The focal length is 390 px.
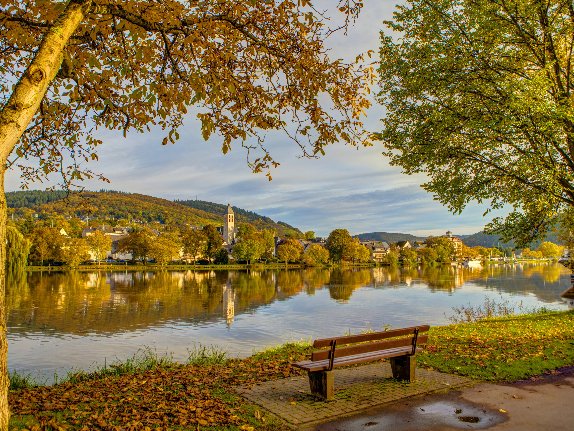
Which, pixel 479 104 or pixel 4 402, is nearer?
pixel 4 402

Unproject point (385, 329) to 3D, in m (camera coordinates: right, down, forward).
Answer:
(3.78, 4.37, 15.08)

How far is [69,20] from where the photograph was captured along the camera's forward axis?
13.5 feet

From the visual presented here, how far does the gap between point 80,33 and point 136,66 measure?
1.41m

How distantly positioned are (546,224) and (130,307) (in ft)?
72.0

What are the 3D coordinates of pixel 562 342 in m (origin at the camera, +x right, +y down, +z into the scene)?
(5.85, 2.70, 8.31)

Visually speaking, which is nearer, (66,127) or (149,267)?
(66,127)

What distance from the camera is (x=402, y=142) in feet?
47.2

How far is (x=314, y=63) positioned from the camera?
6010 mm

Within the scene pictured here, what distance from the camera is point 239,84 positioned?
561cm

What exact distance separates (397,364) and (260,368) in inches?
93.7

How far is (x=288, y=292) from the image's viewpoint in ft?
112

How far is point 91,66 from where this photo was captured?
511cm

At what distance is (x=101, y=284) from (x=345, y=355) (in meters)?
40.6

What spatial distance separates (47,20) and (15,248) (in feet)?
176

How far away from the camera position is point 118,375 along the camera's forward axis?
7.48m

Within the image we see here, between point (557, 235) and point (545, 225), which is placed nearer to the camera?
point (545, 225)

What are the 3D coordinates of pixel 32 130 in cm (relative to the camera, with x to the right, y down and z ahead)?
(-429, -143, 664)

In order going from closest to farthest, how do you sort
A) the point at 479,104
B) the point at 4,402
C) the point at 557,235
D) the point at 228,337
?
the point at 4,402 → the point at 479,104 → the point at 228,337 → the point at 557,235

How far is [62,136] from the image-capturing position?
6.86m

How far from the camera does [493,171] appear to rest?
543 inches

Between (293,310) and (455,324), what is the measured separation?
11.6 m

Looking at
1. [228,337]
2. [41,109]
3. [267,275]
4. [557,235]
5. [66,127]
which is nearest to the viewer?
[41,109]
